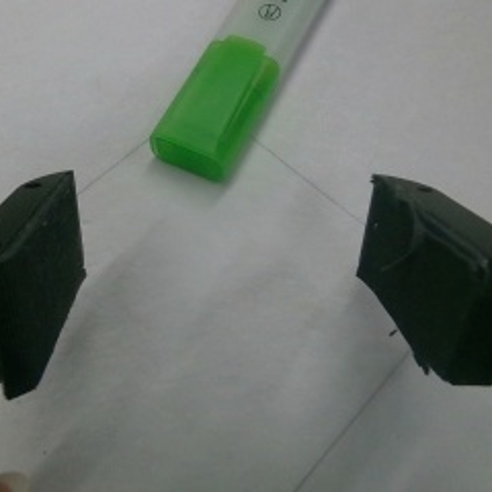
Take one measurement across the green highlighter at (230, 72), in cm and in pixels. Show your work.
Actual size ~ 2.5 cm
Endpoints: (202, 55), (272, 98)
Size in the image = sqrt((272 - 202)**2 + (98 - 55)**2) = 82 px
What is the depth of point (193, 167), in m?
0.129
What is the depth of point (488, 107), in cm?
13.7
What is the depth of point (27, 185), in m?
0.097
